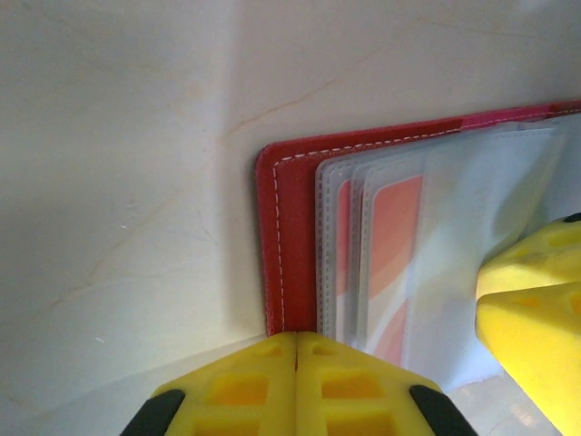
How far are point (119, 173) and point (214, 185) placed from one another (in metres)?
0.017

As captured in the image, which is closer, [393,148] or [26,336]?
[26,336]

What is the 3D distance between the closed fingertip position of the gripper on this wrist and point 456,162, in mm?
65

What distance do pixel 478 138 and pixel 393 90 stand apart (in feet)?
0.100

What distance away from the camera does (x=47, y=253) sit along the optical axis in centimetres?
6.1

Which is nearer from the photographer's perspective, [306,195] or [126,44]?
[126,44]

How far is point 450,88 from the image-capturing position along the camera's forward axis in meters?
0.094

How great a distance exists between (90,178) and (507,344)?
0.108m

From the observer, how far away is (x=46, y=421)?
7.0 centimetres

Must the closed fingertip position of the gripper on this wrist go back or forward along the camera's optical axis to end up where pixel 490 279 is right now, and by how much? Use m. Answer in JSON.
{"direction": "forward", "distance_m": 0.024}

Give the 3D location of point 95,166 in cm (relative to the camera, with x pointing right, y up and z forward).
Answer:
(-3.3, 0.9, 6.0)

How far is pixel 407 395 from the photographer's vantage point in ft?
0.199

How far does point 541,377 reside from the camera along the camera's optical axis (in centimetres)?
8.8

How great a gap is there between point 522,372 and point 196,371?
3.31 inches

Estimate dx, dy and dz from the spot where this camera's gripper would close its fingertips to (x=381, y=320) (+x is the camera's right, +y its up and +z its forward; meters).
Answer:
(0.024, 0.006, 0.006)

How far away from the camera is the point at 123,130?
6.0 centimetres

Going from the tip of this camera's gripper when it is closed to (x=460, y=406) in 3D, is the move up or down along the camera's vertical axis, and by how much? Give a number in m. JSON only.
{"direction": "down", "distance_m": 0.052}

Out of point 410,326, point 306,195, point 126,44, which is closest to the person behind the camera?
point 126,44

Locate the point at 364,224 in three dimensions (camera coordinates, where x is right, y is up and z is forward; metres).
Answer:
(0.017, -0.002, 0.084)

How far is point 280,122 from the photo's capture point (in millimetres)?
74

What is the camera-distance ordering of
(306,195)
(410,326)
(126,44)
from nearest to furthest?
(126,44)
(306,195)
(410,326)

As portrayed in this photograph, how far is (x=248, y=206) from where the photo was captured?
76 mm

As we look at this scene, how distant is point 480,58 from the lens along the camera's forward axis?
9.5 cm

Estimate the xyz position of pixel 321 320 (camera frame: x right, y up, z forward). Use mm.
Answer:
(8, -26, 90)

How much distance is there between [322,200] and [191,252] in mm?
30

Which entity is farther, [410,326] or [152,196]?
[410,326]

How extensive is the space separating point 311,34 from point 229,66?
0.061 ft
